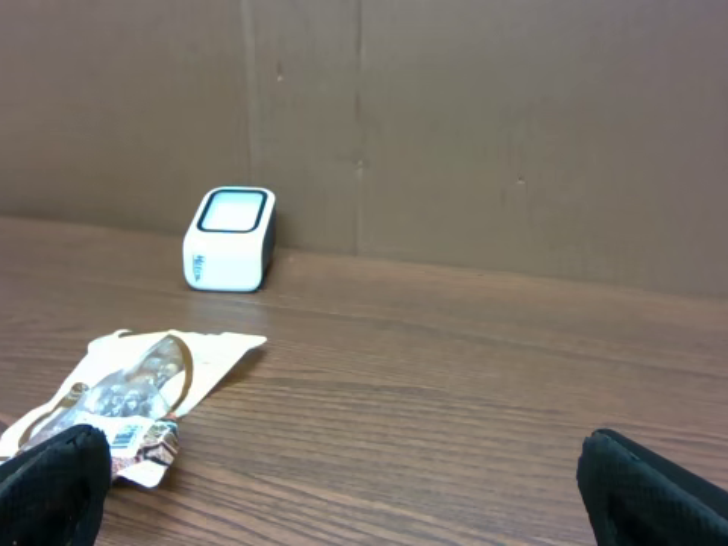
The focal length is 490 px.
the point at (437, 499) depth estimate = 12.3 inches
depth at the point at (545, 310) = 21.3 inches
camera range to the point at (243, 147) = 25.3 inches
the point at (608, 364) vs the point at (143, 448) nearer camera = The point at (143, 448)
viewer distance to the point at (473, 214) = 23.9 inches
